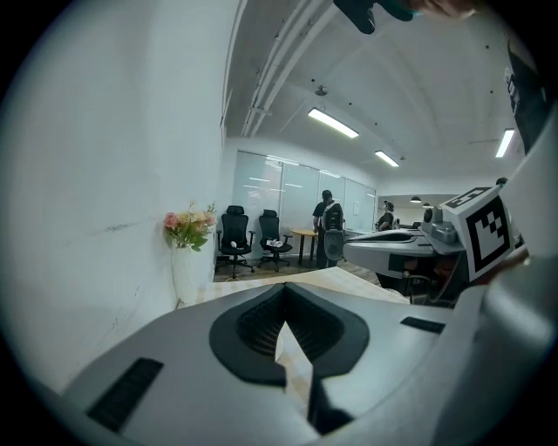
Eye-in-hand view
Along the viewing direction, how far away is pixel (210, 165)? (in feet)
3.7 feet

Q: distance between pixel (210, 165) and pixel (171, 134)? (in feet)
3.1 feet

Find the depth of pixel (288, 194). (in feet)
10.1 feet

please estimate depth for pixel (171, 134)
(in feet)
0.9 feet

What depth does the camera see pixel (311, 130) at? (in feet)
9.7 feet

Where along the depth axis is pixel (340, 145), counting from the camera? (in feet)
11.4 feet

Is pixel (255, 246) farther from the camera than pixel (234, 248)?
yes

